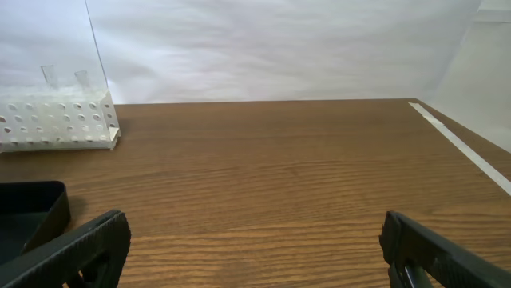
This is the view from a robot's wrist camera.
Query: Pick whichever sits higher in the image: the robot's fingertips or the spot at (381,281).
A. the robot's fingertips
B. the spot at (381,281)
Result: A
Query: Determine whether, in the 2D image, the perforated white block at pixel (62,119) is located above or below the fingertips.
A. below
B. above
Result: B
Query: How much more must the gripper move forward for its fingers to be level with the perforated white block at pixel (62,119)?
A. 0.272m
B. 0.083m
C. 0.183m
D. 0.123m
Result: A
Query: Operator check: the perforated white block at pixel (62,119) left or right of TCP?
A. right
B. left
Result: B
